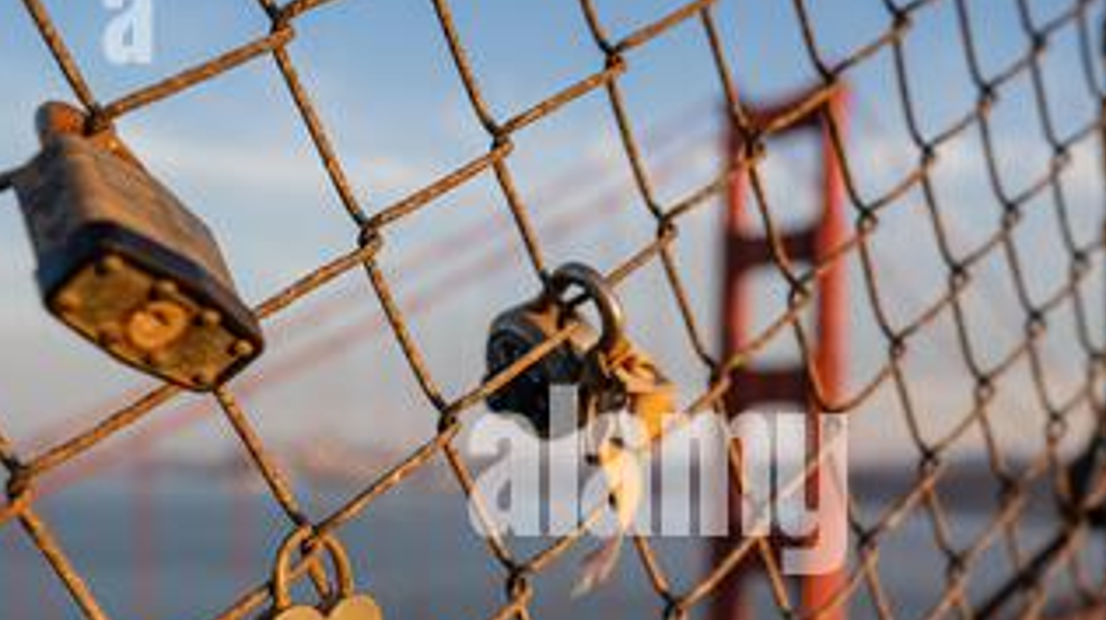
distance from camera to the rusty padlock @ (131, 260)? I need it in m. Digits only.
0.272
